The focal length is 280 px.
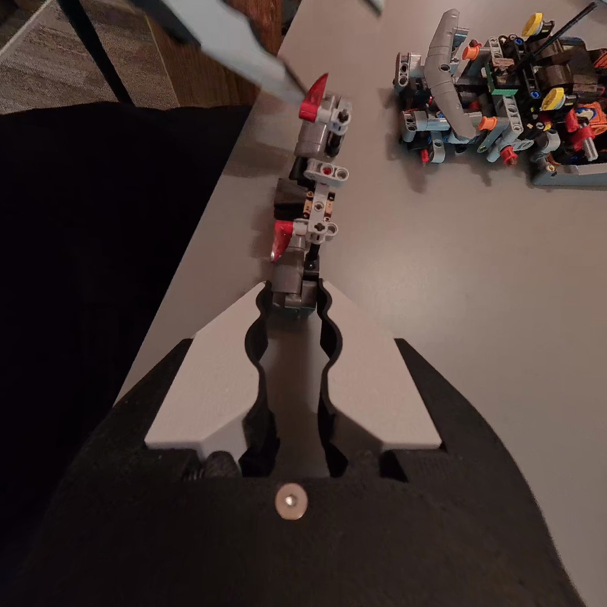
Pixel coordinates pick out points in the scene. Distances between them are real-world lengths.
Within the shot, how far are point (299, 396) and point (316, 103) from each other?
0.148 metres

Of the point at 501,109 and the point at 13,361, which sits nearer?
the point at 13,361

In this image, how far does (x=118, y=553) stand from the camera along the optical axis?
0.041m

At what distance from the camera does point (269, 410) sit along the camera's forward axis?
150 mm

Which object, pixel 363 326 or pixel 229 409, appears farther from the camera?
pixel 363 326

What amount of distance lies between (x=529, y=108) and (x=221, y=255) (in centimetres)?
22.3

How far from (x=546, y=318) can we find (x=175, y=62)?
2.147 ft

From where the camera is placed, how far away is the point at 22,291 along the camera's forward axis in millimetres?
182

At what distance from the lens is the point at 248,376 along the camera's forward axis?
0.254ft

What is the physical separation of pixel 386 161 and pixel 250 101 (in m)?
0.455

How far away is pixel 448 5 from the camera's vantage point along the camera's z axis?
10.37 inches

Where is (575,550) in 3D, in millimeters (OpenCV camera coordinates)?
(137, 126, 142)

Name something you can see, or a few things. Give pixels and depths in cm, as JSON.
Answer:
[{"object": "pale grey table", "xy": [465, 301], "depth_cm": 17.9}]

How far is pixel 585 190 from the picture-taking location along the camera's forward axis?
21.0cm

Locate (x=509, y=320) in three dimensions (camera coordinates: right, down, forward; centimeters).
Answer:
(12.8, 1.1, 17.7)

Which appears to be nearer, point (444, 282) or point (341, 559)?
point (341, 559)

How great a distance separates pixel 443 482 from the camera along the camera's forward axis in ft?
0.184

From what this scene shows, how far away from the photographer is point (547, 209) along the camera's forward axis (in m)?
0.204
